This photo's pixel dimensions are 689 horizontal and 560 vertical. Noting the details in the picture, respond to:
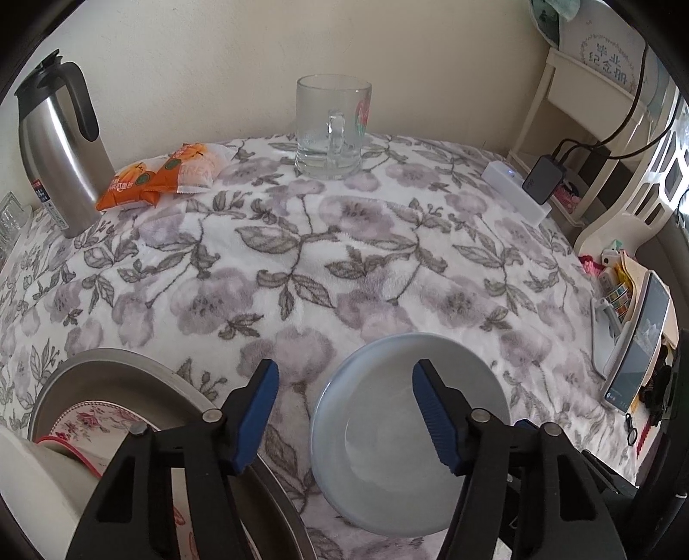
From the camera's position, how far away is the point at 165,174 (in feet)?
0.756

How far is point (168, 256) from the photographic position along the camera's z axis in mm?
216

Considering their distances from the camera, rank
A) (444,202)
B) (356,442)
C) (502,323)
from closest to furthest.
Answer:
(356,442) < (502,323) < (444,202)

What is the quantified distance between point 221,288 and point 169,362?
7.7 cm

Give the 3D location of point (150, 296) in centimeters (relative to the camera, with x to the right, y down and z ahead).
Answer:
(-17.7, 0.0, 19.5)

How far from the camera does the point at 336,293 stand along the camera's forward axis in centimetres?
21.3

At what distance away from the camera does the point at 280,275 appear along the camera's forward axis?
0.217 metres

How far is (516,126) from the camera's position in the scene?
38.4 centimetres

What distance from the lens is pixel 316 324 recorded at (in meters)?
0.199

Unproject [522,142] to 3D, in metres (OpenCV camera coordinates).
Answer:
(0.375, -0.321, 0.385)

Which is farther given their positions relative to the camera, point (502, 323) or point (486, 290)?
point (486, 290)

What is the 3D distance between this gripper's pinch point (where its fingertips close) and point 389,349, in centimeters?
2.9

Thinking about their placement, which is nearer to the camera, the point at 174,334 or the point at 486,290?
the point at 174,334

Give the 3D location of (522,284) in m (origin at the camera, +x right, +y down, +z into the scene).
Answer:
(0.195, -0.013, 0.239)

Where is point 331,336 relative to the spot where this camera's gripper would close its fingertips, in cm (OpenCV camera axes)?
(-0.8, -0.5, 6.4)

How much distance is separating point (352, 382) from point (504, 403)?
0.093m

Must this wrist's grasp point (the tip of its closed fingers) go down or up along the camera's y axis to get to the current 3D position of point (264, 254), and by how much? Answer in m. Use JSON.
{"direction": "up", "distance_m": 0.071}

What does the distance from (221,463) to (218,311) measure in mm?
156

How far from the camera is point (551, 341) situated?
0.670 feet

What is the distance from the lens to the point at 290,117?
35.4 centimetres

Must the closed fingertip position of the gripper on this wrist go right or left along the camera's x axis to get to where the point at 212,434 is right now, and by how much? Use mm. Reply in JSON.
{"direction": "left", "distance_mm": 40}

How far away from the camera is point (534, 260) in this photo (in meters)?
0.262

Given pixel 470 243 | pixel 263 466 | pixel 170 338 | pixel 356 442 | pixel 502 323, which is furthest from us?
pixel 470 243

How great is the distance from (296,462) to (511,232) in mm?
339

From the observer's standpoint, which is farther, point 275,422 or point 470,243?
point 470,243

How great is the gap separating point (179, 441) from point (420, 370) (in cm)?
9.7

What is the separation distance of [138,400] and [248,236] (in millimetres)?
167
